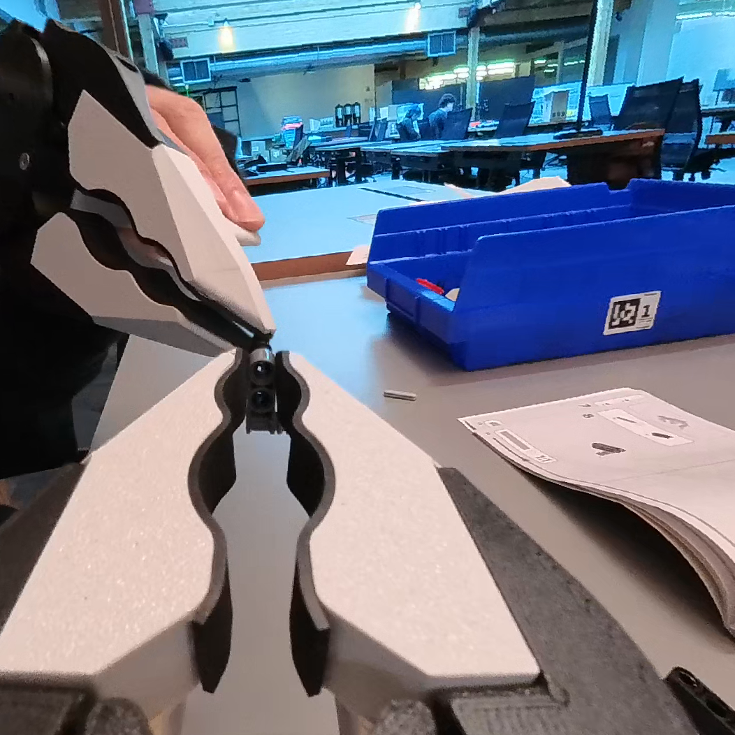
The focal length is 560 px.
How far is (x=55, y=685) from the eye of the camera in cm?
5.4

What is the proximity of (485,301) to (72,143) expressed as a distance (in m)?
0.312

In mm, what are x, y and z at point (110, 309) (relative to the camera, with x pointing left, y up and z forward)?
(84, 18, 170)

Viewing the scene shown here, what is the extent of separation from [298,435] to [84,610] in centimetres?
4.8

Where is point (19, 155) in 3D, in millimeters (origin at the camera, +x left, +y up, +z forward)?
(124, 74, 184)

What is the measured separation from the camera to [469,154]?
13.115 feet

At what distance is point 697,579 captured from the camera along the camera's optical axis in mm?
250

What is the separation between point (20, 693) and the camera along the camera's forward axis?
0.173 feet

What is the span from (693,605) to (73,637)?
0.242 m

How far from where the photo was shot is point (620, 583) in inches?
9.65

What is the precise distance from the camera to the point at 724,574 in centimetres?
22.2

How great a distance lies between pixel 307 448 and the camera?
0.326 feet

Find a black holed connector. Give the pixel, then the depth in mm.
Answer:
(259, 394), 137 mm

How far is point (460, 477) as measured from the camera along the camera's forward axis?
0.096m
